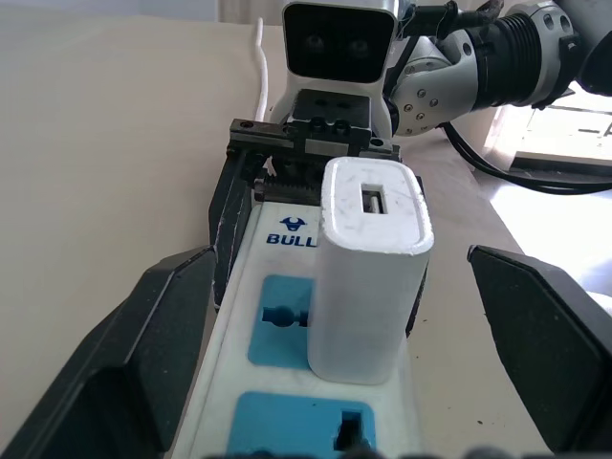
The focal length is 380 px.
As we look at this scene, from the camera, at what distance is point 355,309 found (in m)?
0.084

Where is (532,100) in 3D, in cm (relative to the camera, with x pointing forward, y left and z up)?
(25.5, -15.3, 8.8)

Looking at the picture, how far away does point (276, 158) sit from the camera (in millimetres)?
174

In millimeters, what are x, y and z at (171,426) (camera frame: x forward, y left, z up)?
(73, 26, -38)

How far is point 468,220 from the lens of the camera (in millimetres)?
236

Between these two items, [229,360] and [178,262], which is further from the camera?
[229,360]

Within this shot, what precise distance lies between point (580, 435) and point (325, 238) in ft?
0.183

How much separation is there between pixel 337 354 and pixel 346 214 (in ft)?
0.115

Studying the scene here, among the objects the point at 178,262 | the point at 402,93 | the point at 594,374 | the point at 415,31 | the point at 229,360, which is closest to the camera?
the point at 594,374

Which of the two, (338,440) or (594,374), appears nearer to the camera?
(594,374)

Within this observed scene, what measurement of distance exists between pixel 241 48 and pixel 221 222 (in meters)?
0.414

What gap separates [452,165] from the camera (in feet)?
0.949

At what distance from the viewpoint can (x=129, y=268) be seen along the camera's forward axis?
175 millimetres

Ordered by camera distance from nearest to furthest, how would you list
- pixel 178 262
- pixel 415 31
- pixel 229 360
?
pixel 178 262
pixel 229 360
pixel 415 31

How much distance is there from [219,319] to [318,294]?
45 millimetres

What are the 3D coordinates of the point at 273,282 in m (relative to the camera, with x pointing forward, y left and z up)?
(0.127, 0.011, -0.018)

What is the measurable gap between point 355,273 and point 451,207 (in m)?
0.188

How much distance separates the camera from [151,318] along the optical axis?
0.065 m

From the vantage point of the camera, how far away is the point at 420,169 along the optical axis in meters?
0.280

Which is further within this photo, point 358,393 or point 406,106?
point 406,106

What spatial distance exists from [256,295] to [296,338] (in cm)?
2.2

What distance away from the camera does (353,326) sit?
3.39 inches

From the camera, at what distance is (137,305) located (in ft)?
0.223
